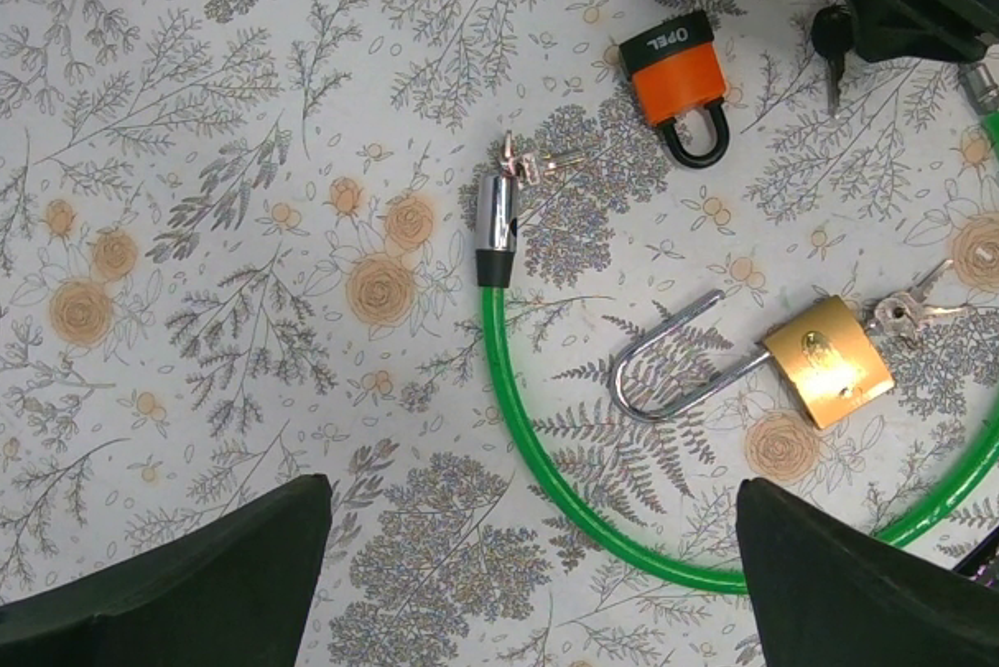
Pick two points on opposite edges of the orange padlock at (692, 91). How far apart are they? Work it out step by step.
True size ≈ 4.3 cm
Opposite edges: (643, 112), (724, 78)
Size in pixels = √((724 - 643)² + (112 - 78)²) = 88 px
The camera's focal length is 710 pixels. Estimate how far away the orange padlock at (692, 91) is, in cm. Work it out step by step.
Depth = focal length × true size / size in pixels = 710 × 4.3 / 88 = 34.7 cm
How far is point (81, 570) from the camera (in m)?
0.426
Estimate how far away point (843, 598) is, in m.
0.096
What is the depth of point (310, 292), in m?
0.399
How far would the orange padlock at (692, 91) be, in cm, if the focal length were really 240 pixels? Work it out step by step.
Depth = focal length × true size / size in pixels = 240 × 4.3 / 88 = 11.7 cm
